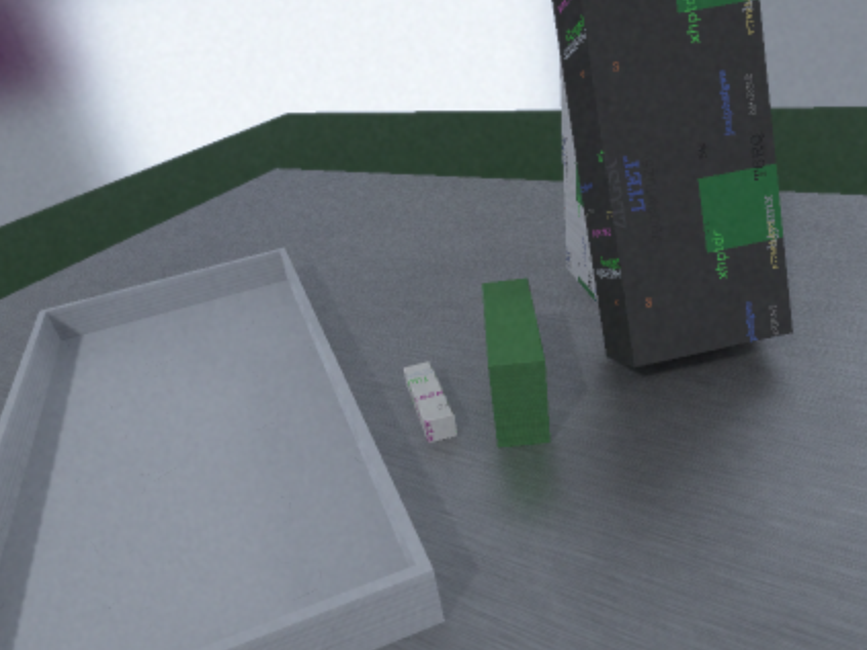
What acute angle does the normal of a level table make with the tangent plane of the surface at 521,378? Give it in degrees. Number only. 0
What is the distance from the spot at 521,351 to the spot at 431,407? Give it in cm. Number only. 6.4
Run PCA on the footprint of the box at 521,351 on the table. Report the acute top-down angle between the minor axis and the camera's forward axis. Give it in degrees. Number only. 88
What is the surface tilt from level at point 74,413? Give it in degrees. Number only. 0
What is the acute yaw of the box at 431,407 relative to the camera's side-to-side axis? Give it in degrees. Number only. 77
